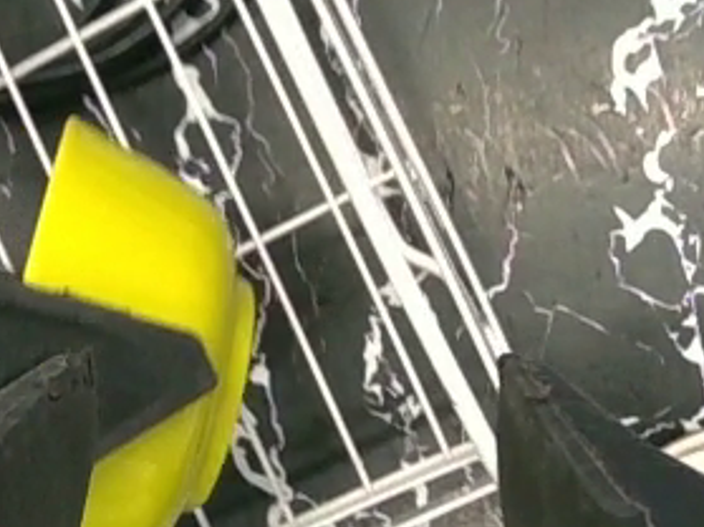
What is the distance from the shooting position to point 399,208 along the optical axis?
1.221 feet

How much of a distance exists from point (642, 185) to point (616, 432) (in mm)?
260

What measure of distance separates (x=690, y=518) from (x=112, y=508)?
0.511 ft

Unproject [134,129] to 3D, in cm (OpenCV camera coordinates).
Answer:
(-7.7, -4.8, 38.9)

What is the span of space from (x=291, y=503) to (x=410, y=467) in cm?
4.4

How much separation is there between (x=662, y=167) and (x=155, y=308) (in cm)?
19.6

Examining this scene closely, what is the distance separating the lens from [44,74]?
392 millimetres

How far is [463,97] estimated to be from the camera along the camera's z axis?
0.367 meters

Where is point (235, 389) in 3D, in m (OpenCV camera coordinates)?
(-0.027, 0.029, 0.251)

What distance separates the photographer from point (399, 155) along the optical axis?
37.0cm

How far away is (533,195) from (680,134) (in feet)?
0.166

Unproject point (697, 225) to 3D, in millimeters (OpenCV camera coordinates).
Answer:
(111, -12, 353)

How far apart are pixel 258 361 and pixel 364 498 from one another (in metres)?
0.059

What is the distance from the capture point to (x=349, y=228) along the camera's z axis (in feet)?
1.229

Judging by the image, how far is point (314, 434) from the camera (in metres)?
0.378

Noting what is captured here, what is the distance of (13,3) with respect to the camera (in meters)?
0.396

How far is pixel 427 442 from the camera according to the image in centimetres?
37.0

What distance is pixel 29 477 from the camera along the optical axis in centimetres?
11.6
